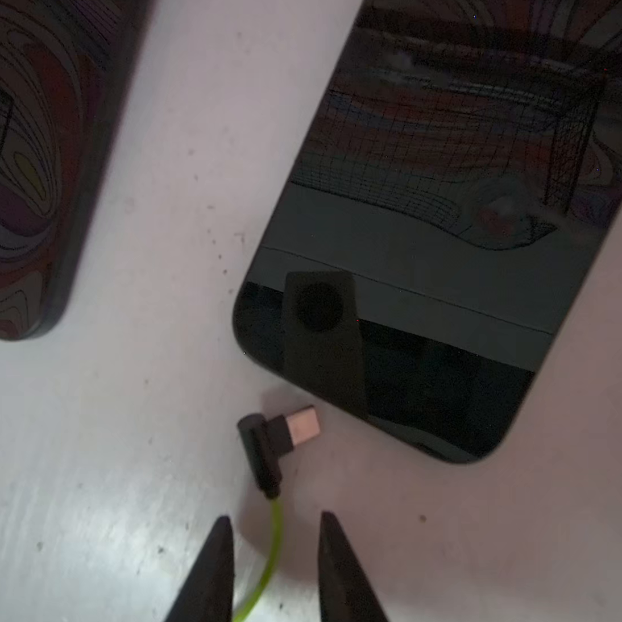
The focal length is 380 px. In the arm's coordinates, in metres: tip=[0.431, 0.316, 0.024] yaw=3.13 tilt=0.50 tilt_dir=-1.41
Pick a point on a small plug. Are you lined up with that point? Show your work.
Small plug: pixel (269, 438)
Spot straight below the gripper: (284, 519)
Gap right in the picture ≈ -0.003 m
Gap up in the picture ≈ 0.022 m
Picture right, in the arm's axes = (cos(yaw), sin(yaw)) = (cos(3.13), sin(3.13)) = (-1.000, 0.012)
Picture up, in the arm's axes = (-sin(yaw), cos(yaw)) = (-0.012, -1.000)
Move = gap right × picture right + gap up × picture up = -0.003 × (-1.000, 0.012) + 0.022 × (-0.012, -1.000) = (0.003, -0.022) m
Goal = tip + move = (0.431, 0.316) + (0.003, -0.022) = (0.434, 0.294) m
Length of the move = √(0.003² + (-0.022)²) = 0.022 m
Lined up (within 0.02 m)? 0.022 ≥ 0.02, so no
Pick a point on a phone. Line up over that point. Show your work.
Phone: pixel (485, 128)
Spot straight below the gripper: (284, 519)
Gap right in the picture ≈ 0.049 m
Gap up in the picture ≈ 0.094 m
Picture right, in the arm's axes = (cos(yaw), sin(yaw)) = (cos(3.13), sin(3.13)) = (-1.000, 0.012)
Picture up, in the arm's axes = (-sin(yaw), cos(yaw)) = (-0.012, -1.000)
Move = gap right × picture right + gap up × picture up = 0.049 × (-1.000, 0.012) + 0.094 × (-0.012, -1.000) = (-0.050, -0.093) m
Goal = tip + move = (0.431, 0.316) + (-0.050, -0.093) = (0.381, 0.223) m
Length of the move = √((-0.050)² + (-0.093)²) = 0.106 m
Lined up before the move (within 0.02 m)? 0.106 ≥ 0.02, so no
